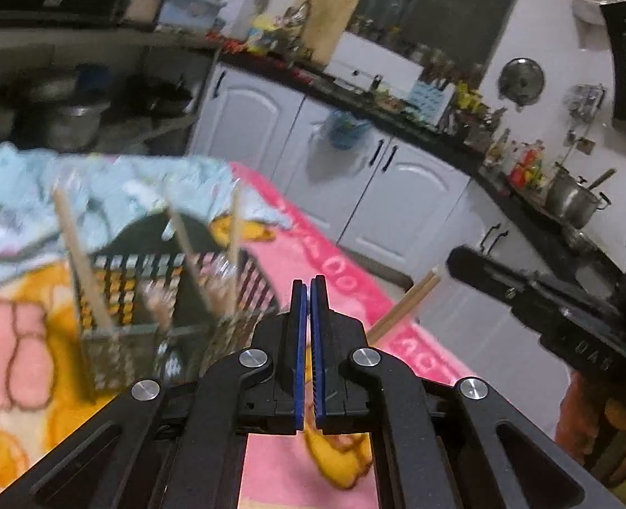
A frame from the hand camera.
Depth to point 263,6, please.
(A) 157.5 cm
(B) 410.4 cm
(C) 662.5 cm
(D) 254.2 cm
(A)
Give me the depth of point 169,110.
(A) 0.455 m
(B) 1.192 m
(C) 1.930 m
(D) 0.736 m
(B)
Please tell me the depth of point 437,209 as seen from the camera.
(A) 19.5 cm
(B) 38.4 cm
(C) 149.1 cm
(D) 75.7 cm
(C)
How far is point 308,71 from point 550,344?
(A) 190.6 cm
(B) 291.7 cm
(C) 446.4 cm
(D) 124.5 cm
(A)
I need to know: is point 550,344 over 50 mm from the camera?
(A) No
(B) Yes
(B)
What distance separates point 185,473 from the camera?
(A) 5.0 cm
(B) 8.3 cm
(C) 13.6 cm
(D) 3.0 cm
(A)
